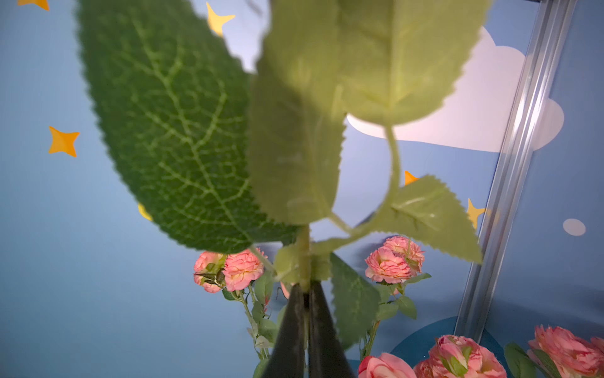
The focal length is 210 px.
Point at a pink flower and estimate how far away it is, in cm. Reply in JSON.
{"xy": [244, 268], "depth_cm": 33.9}
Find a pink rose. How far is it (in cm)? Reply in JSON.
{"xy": [384, 366], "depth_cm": 23.4}
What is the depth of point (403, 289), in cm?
37.9
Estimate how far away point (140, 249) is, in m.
0.423
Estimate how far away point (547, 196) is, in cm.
37.1
